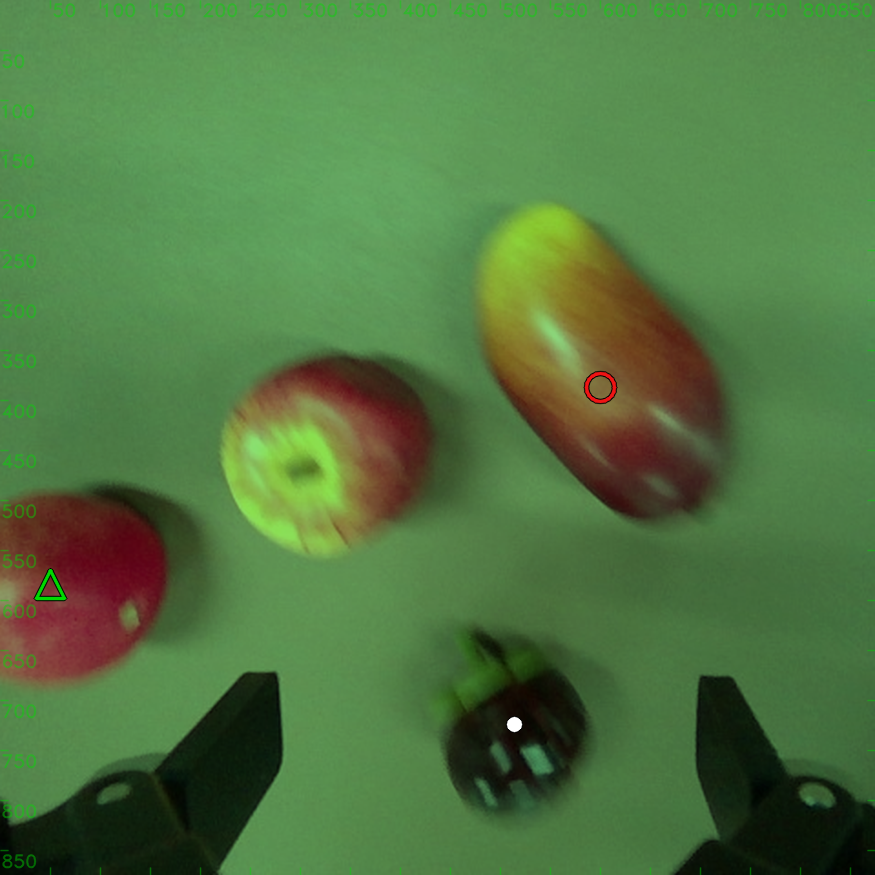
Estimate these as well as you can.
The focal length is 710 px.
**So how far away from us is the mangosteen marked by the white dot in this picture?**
Roughly 26.9cm

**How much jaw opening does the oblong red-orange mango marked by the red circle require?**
Roughly 6.1cm

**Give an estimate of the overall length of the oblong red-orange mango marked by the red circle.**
Roughly 11.7cm

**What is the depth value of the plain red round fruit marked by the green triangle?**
Roughly 25.7cm

